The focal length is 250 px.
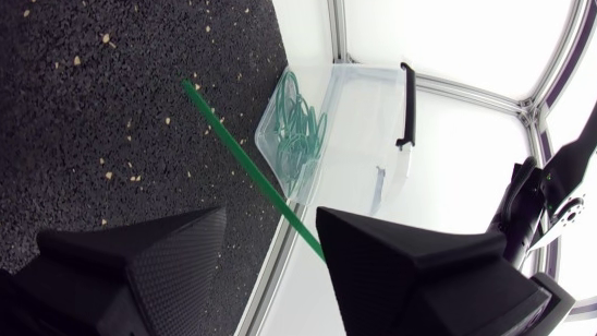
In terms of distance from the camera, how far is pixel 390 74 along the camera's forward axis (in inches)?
10.95

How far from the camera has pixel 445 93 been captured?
698 millimetres

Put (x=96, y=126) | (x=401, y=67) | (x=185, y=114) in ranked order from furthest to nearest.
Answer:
(x=401, y=67), (x=185, y=114), (x=96, y=126)

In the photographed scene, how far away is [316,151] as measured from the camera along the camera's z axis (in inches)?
10.76

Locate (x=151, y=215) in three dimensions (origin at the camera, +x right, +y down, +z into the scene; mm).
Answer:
(-108, 38, 159)

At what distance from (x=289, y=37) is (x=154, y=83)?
29.2 centimetres

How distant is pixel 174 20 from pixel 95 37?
2.53 inches

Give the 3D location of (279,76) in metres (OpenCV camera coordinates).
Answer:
(-0.025, -0.126, 0.328)

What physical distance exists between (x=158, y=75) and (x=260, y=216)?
0.28m

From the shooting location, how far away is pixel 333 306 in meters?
0.51

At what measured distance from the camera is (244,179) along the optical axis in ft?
0.98

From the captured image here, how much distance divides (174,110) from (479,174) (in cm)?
75.3

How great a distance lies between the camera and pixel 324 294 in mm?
523

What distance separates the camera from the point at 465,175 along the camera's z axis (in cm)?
58.8

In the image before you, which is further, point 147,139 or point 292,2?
point 292,2

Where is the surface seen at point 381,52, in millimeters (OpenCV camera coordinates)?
(272, -356, 694)

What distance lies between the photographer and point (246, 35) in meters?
0.22

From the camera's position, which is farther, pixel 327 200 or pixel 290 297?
pixel 290 297

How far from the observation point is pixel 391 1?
20.69 inches

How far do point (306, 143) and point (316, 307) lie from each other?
42.5cm

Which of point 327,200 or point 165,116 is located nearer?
point 165,116

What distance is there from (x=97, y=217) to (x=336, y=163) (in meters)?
0.23

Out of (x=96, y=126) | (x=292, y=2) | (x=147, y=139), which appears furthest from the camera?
(x=292, y=2)
